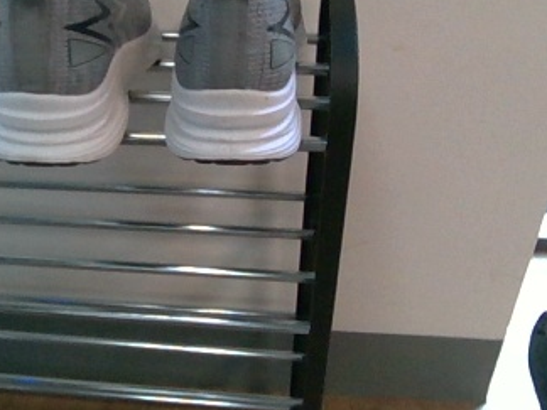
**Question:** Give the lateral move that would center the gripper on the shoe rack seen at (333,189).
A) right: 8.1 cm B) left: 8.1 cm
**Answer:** A)

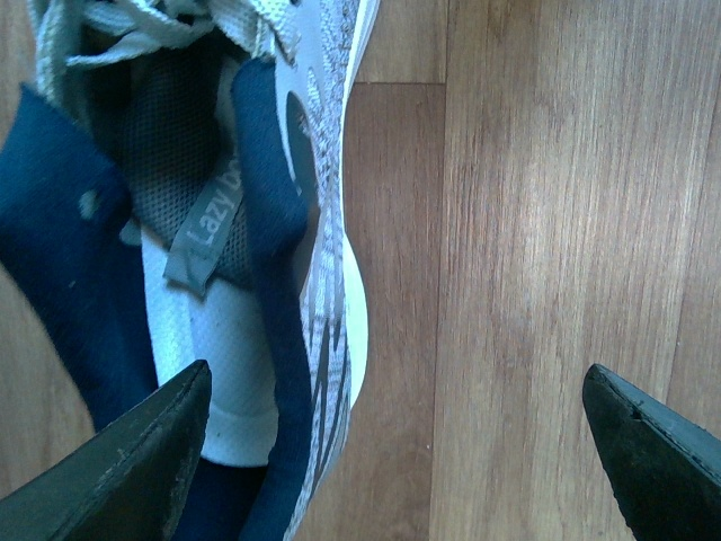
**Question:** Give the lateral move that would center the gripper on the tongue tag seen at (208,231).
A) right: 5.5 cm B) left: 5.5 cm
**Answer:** B)

